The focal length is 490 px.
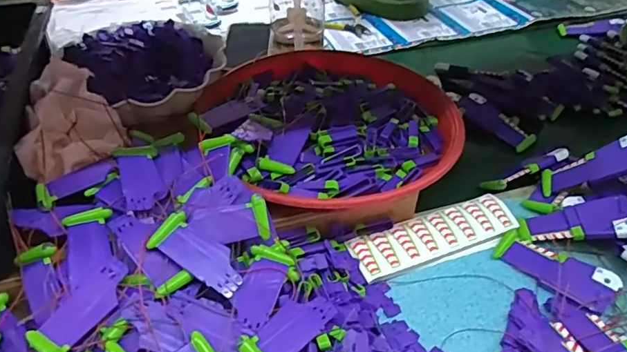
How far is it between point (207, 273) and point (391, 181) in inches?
8.59

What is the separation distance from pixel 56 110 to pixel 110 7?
2.048 feet

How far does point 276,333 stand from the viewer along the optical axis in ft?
1.336

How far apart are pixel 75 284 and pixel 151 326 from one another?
0.267 feet

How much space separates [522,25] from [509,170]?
48.1 centimetres

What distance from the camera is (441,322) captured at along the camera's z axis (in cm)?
48.4

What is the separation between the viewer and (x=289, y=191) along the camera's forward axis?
494 millimetres

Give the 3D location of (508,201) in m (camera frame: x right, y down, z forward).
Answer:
(0.239, 0.031, 0.601)

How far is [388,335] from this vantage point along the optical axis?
0.468m

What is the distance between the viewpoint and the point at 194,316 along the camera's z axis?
0.407 metres

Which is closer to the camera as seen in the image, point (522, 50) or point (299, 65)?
point (299, 65)

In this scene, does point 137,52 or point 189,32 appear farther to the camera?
point 189,32

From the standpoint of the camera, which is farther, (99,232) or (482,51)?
(482,51)

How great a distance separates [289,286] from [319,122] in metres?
0.205

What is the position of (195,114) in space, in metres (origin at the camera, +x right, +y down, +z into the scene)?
(-0.136, -0.071, 0.565)

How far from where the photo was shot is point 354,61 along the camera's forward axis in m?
0.685

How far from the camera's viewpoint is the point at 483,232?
0.551 metres

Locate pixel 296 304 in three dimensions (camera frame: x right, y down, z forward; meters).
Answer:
(-0.015, 0.113, 0.431)

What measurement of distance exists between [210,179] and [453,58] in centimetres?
60.2

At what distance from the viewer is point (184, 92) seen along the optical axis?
59.8 centimetres

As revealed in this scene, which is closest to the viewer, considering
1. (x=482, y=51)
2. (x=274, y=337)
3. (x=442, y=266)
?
(x=274, y=337)

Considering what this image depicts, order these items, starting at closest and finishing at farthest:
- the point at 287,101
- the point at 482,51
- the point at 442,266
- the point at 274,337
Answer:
the point at 274,337 → the point at 442,266 → the point at 287,101 → the point at 482,51

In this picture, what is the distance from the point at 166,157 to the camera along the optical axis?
1.665 feet
